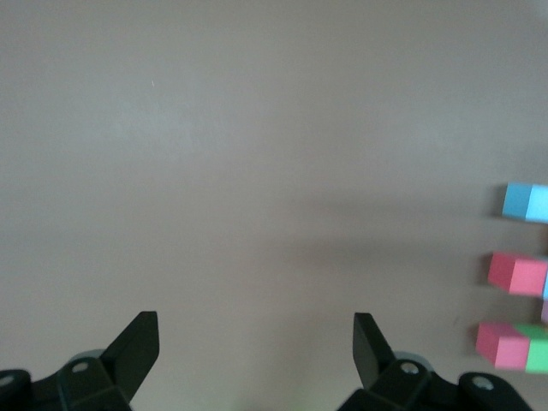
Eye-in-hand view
From where the picture was taken, the point at (228, 164) is about 0.606 m away.
The z-distance from the camera to the point at (125, 282) is 0.636 m.
Relative to the camera, the point at (46, 23) sits at a depth of 0.561 m.
In camera coordinates, the point at (294, 163) has a depth of 0.609 m.
